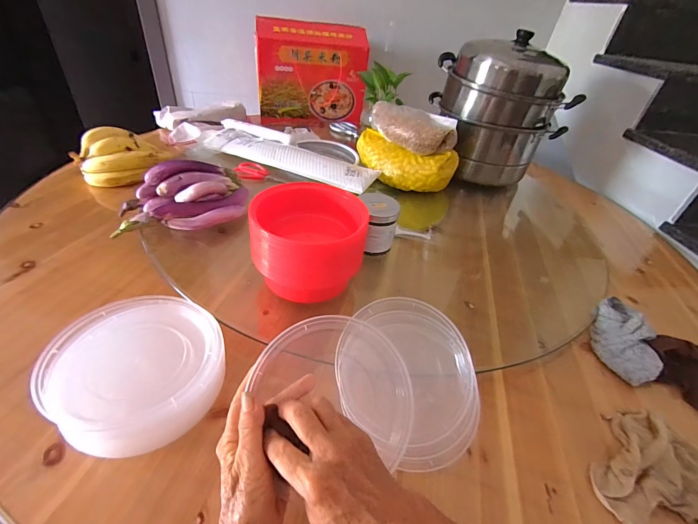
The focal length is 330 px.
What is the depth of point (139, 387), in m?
0.365
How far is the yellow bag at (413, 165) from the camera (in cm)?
84.5
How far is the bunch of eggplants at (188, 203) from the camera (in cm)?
65.4
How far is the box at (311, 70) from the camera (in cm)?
117.7
